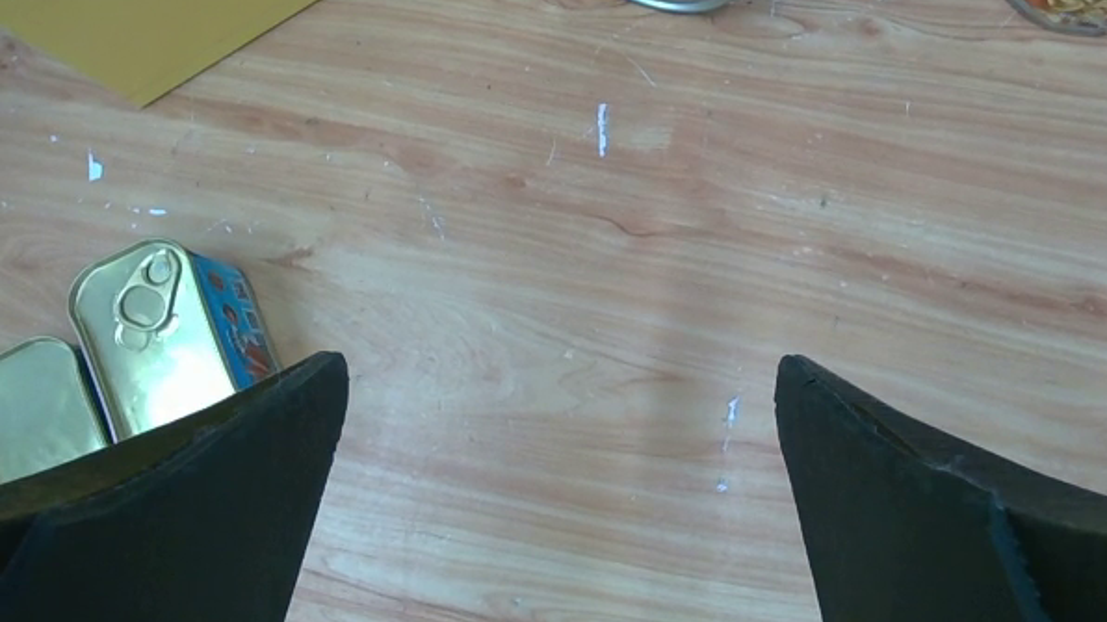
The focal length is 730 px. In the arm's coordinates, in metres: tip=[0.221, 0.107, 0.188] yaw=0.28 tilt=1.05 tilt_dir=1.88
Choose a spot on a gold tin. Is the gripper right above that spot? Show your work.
Gold tin: pixel (168, 316)
Going straight down, the gripper lands at: (599, 396)
Error right in the picture ≈ -0.172 m
Error up in the picture ≈ 0.032 m
Picture right, in the arm's axes = (cos(yaw), sin(yaw)) = (cos(0.28), sin(0.28)) = (0.961, 0.276)
Picture up, in the arm's axes = (-sin(yaw), cos(yaw)) = (-0.276, 0.961)
Move = error right * picture right + error up * picture up = -0.172 * (0.961, 0.276) + 0.032 * (-0.276, 0.961) = (-0.174, -0.017) m
New position = tip + move = (0.221, 0.107) + (-0.174, -0.017) = (0.047, 0.090) m
Length of the move = sqrt((-0.174)^2 + (-0.017)^2) = 0.175 m
Lined up (within 0.02 m)? 0.175 >= 0.02, so no
